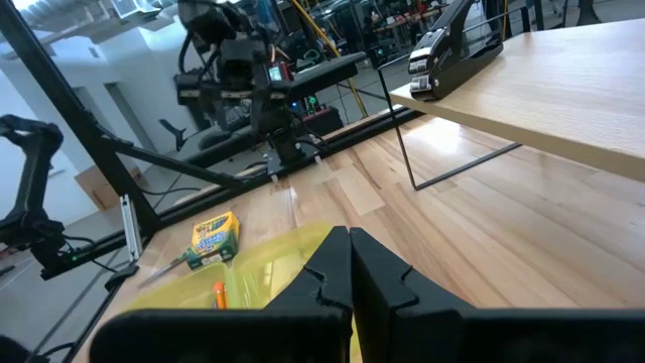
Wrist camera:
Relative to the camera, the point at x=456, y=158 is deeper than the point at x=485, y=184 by 9.2 cm.
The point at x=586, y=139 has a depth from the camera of 16.3 cm.
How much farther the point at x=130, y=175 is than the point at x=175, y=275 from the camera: 16.3 cm.
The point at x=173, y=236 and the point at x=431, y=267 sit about 56.2 cm from each other.
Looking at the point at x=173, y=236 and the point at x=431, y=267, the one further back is the point at x=173, y=236.
